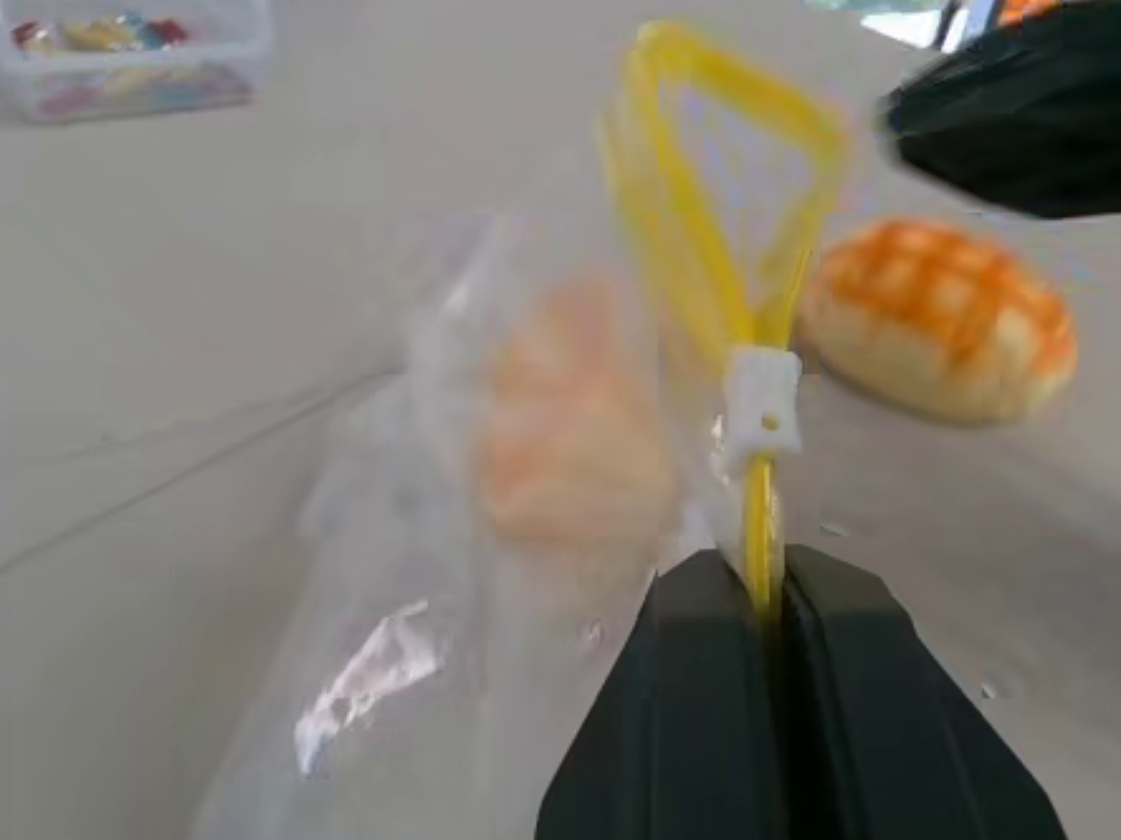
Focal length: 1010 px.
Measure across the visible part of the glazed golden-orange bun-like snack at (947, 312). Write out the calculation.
Physical size: about 5.9 cm
Edge pixels: (910, 405), (977, 239)
Apparent size = sqrt((977 - 910)^2 + (405 - 239)^2) = 179 px
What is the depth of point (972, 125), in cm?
16.7
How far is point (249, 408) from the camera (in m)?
0.256
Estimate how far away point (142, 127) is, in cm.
35.2
